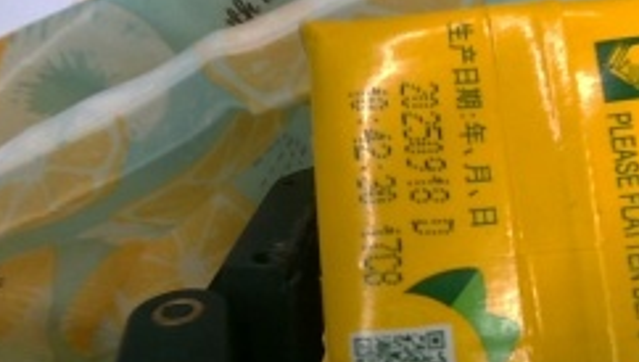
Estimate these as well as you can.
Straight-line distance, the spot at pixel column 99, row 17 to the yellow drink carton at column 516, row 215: 9 centimeters.
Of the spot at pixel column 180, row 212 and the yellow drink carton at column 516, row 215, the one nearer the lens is the yellow drink carton at column 516, row 215.
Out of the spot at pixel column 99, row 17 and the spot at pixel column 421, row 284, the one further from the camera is the spot at pixel column 99, row 17.
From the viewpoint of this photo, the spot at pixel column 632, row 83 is 5 centimeters away.
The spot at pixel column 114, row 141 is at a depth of 11 centimeters.
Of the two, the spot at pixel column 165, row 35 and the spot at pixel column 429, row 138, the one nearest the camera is the spot at pixel column 429, row 138.
